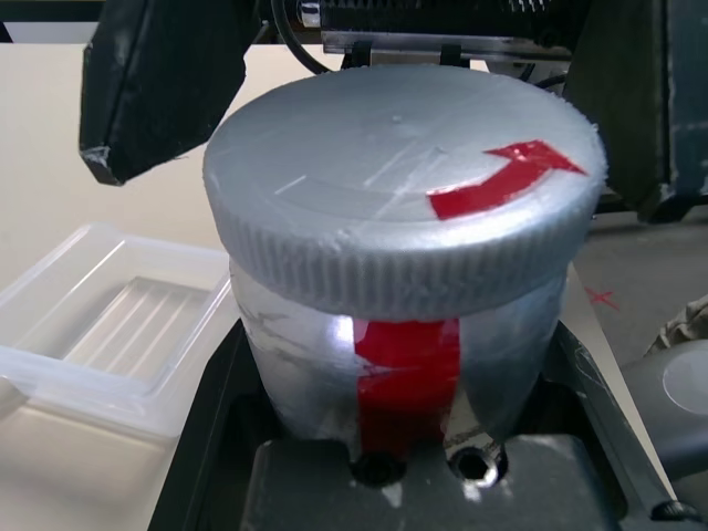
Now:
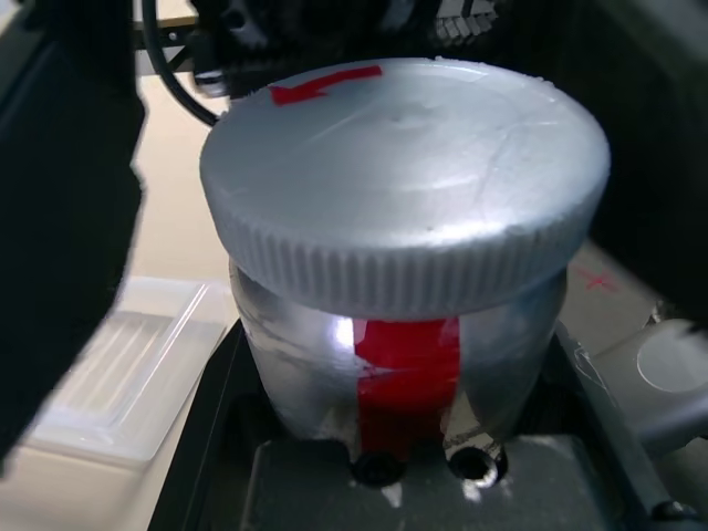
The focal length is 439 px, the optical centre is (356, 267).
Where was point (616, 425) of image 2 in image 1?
on the gripper
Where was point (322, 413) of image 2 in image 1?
on the gripper
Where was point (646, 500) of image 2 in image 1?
on the gripper
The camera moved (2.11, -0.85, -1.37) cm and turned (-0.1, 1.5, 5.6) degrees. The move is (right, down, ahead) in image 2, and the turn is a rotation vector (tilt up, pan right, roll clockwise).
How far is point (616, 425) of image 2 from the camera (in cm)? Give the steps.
Match in image 1: it moves with the camera, so can't triangulate
Depth ≈ 7.0 cm
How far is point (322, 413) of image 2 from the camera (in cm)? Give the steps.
Match in image 1: it moves with the camera, so can't triangulate
Depth ≈ 7.2 cm
